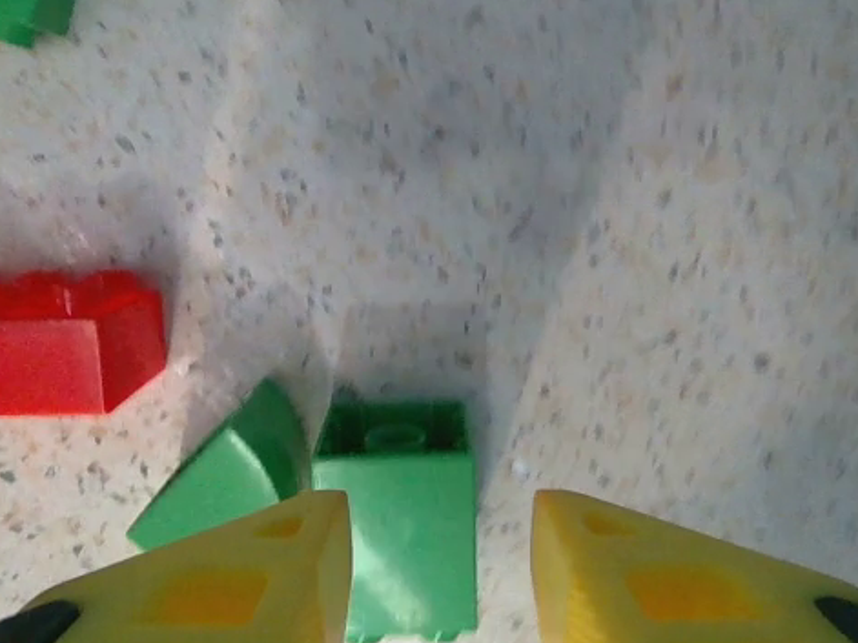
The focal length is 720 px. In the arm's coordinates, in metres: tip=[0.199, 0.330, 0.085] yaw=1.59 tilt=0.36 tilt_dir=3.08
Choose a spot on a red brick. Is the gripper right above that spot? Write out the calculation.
Red brick: pixel (0, 347)
Spot straight below the gripper: (430, 378)
Gap right in the picture ≈ -0.081 m
Gap up in the picture ≈ 0.016 m
Picture right, in the arm's axes = (cos(yaw), sin(yaw)) = (cos(1.59), sin(1.59)) = (-0.019, 1.000)
Picture up, in the arm's axes = (-sin(yaw), cos(yaw)) = (-1.000, -0.019)
Move = gap right · picture right + gap up · picture up = -0.081 · (-0.019, 1.000) + 0.016 · (-1.000, -0.019) = (-0.014, -0.081) m
Goal = tip + move = (0.199, 0.330) + (-0.014, -0.081) = (0.185, 0.249) m
Distance to move = √((-0.014)² + (-0.081)²) = 0.082 m
Lined up (within 0.02 m)? 0.082 ≥ 0.02, so no
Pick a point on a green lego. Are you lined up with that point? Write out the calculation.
Green lego: pixel (398, 483)
Spot straight below the gripper: (430, 378)
Gap right in the picture ≈ -0.007 m
Gap up in the picture ≈ -0.012 m
Picture right, in the arm's axes = (cos(yaw), sin(yaw)) = (cos(1.59), sin(1.59)) = (-0.019, 1.000)
Picture up, in the arm's axes = (-sin(yaw), cos(yaw)) = (-1.000, -0.019)
Move = gap right · picture right + gap up · picture up = -0.007 · (-0.019, 1.000) + (-0.012) · (-1.000, -0.019) = (0.012, -0.007) m
Goal = tip + move = (0.199, 0.330) + (0.012, -0.007) = (0.211, 0.323) m
Distance to move = √(0.012² + (-0.007)²) = 0.014 m
Lined up (within 0.02 m)? 0.014 < 0.02, so yes
